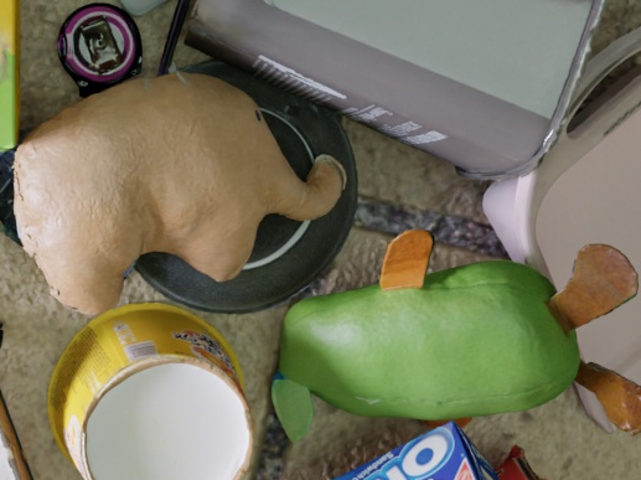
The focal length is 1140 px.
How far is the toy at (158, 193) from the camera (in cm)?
72.5
